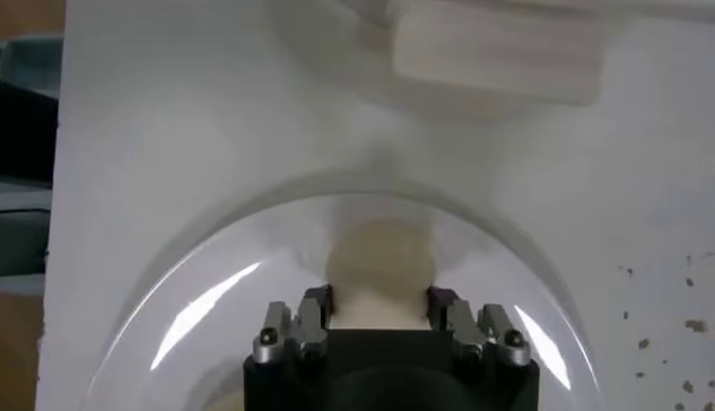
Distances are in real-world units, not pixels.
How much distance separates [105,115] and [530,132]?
1.010 feet

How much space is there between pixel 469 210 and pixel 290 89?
15.6 centimetres

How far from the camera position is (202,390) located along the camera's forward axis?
0.235 metres

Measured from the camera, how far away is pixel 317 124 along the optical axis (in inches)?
10.53

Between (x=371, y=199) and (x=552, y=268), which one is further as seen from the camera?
(x=552, y=268)

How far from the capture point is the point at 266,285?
0.788ft

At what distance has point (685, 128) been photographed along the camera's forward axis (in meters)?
0.276

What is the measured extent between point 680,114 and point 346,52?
25.8cm

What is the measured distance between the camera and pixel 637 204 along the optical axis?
10.50 inches

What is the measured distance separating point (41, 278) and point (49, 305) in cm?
66.2

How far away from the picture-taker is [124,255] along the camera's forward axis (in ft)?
0.822

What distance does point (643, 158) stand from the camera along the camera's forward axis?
0.272m

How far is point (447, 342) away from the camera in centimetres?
15.8

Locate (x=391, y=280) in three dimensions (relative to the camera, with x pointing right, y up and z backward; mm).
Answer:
(21, -46, -226)

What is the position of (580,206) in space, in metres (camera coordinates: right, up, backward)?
(0.161, 0.000, -0.265)

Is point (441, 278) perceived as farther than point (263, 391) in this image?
Yes

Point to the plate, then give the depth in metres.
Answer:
[198, 308], 0.233 metres

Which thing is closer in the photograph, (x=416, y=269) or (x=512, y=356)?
(x=512, y=356)
